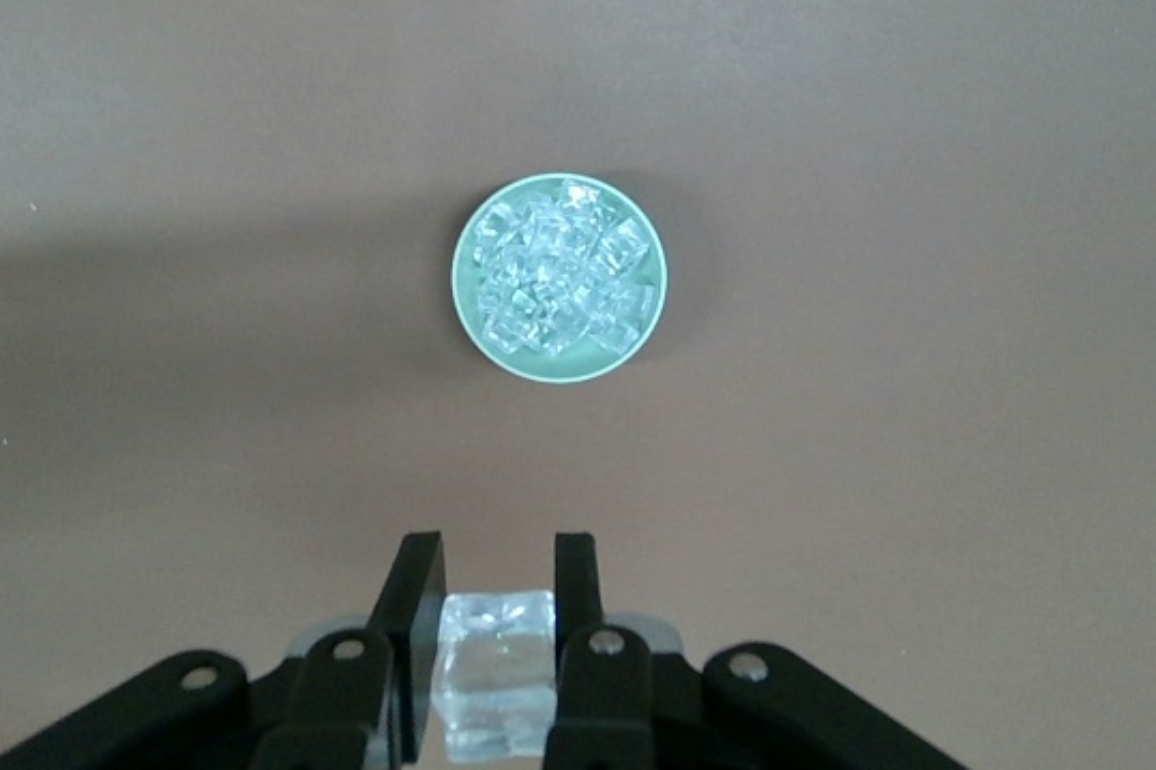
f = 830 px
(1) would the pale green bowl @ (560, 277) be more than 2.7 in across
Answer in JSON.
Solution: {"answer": true}
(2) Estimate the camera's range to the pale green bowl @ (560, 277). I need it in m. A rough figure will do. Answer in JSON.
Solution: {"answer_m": 0.54}
